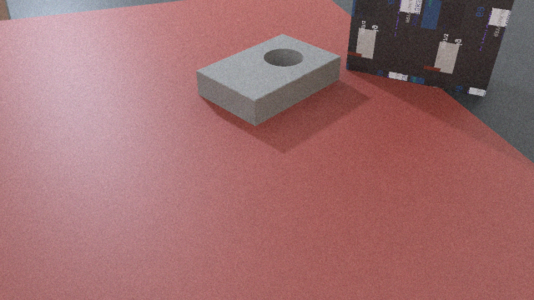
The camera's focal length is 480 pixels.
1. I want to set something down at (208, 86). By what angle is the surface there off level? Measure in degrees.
90°
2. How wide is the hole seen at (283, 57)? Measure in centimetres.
2.8 centimetres
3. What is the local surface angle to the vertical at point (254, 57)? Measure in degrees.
90°
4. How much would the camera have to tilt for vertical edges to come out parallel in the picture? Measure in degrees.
37°
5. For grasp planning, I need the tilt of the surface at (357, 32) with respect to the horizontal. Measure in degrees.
90°
